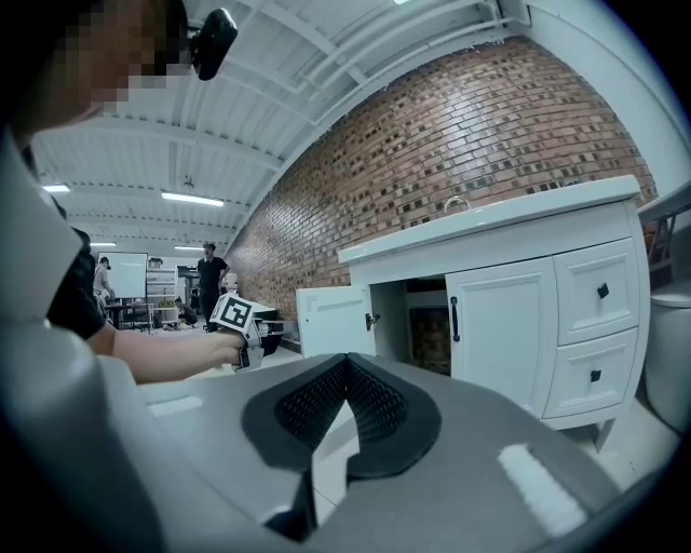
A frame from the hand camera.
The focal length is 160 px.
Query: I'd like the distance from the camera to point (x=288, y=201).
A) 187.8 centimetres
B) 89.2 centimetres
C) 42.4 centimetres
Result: A) 187.8 centimetres
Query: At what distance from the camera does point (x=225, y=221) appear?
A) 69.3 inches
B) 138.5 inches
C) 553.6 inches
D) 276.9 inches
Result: B) 138.5 inches
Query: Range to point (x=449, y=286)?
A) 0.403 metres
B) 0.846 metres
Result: A) 0.403 metres
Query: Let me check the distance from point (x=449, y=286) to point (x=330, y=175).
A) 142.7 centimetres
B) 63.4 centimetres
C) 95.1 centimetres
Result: A) 142.7 centimetres
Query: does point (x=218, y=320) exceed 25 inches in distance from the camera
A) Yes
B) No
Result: B) No
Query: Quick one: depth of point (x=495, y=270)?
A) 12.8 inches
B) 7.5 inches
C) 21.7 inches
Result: A) 12.8 inches
